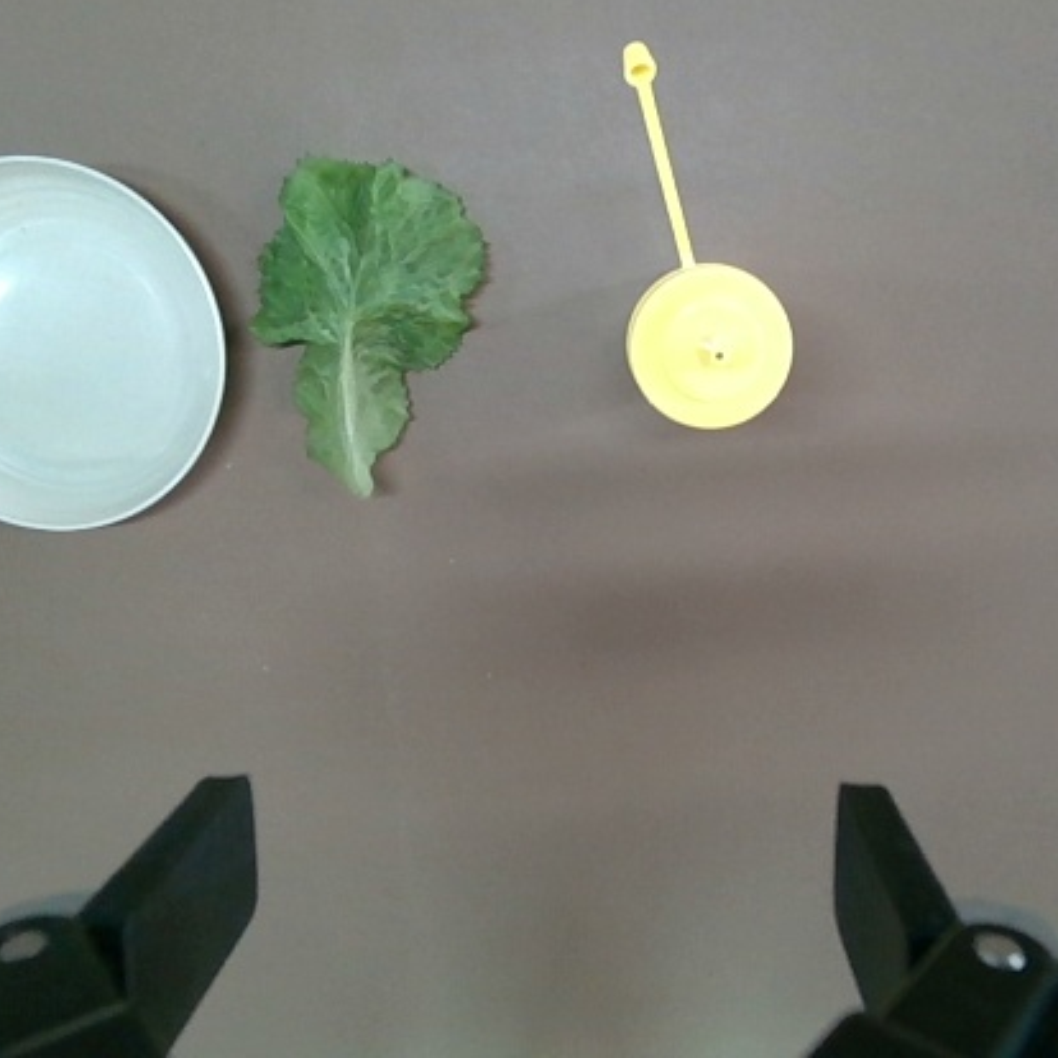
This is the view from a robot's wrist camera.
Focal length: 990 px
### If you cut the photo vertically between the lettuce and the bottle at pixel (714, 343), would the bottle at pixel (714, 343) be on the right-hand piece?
yes

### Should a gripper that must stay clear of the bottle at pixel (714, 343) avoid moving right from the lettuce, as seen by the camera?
yes

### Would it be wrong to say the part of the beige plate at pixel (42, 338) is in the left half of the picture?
no

